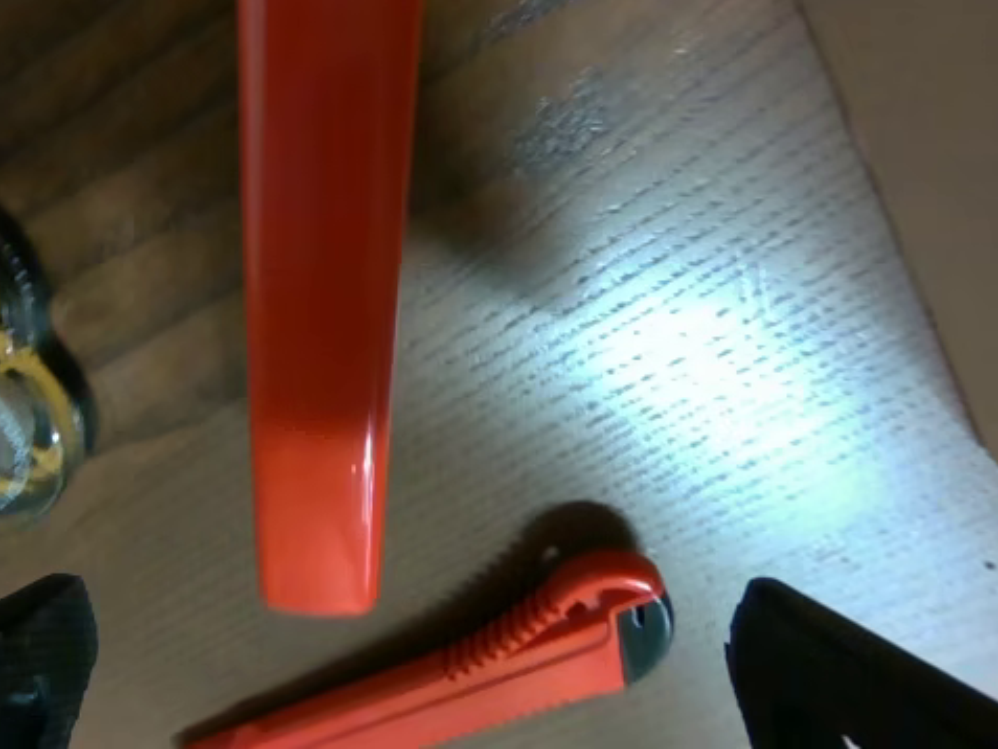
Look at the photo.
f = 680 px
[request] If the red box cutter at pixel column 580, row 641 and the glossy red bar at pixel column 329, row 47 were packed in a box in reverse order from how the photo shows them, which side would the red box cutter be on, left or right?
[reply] left
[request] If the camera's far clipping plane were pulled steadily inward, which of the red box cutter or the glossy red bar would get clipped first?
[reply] the red box cutter
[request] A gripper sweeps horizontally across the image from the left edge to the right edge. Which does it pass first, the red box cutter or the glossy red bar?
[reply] the glossy red bar
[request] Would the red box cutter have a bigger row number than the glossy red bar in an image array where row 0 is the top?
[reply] yes
